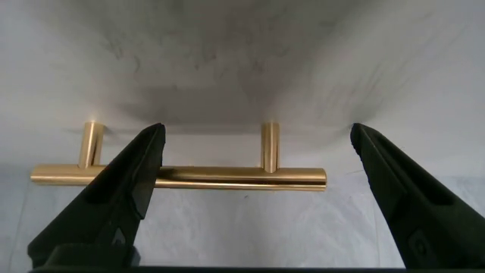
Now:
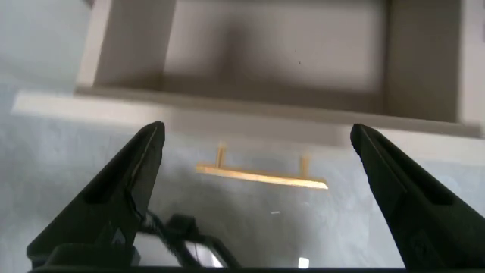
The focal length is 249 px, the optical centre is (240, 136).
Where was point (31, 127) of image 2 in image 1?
out of view
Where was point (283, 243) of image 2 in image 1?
out of view
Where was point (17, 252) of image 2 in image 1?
out of view
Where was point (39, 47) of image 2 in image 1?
out of view
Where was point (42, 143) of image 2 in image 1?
out of view
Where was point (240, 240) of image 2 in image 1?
out of view
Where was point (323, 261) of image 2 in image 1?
out of view
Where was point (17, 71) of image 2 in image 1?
out of view
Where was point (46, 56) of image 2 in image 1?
out of view
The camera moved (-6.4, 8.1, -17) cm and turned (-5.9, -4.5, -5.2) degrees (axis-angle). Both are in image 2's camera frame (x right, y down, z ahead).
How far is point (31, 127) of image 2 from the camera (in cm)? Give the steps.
Same point in image 1: out of view, so can't triangulate
Estimated depth ~ 82.4 cm
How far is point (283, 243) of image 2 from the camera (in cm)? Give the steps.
Same point in image 1: out of view, so can't triangulate
Estimated depth ~ 69.5 cm
